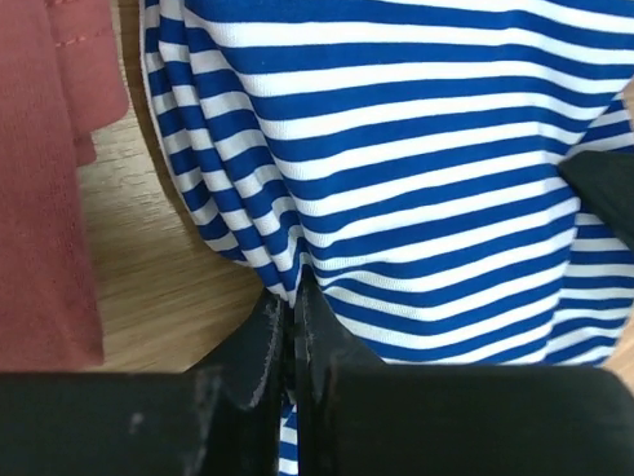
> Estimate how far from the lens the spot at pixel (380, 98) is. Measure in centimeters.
12.9 cm, roughly.
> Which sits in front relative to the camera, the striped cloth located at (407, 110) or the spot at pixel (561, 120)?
I'd say the striped cloth located at (407, 110).
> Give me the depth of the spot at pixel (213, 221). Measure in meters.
It's about 0.129 m away.
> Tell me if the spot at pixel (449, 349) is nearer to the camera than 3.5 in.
nope
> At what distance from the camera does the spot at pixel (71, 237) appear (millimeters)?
It's roughly 113 mm from the lens.
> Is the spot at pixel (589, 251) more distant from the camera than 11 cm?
yep
